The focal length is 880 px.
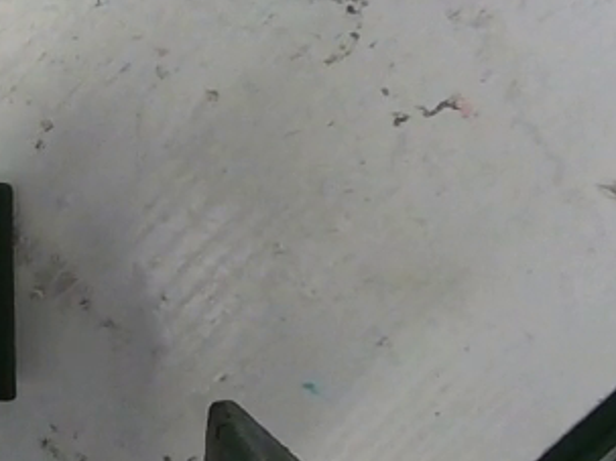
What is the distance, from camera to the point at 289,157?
18.3cm

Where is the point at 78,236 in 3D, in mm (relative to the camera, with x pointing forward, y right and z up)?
(171, -45, -1)

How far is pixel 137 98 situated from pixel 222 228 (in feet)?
0.102

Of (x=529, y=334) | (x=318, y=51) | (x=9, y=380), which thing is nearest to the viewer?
(x=9, y=380)

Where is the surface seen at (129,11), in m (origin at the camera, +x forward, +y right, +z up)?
(0.169, -0.034, 0.042)

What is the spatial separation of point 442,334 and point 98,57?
0.094 meters

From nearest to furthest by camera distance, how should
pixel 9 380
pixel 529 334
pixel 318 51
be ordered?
pixel 9 380 < pixel 318 51 < pixel 529 334

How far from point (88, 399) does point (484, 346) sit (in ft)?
0.287

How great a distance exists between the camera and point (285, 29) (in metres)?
0.179

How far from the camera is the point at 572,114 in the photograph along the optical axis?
0.202 m

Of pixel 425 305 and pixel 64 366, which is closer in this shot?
pixel 64 366

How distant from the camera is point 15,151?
165 mm

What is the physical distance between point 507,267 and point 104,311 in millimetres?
87

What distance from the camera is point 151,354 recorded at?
17.9 centimetres

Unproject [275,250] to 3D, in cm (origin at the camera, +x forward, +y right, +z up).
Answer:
(18.5, -0.7, -0.4)

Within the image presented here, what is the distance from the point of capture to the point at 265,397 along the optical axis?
0.189 m

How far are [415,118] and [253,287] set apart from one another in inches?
1.86

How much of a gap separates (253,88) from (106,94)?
0.095 ft

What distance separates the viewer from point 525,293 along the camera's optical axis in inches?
8.07

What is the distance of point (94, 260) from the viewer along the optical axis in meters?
0.173

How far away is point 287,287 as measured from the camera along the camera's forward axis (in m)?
0.187

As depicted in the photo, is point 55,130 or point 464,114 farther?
point 464,114
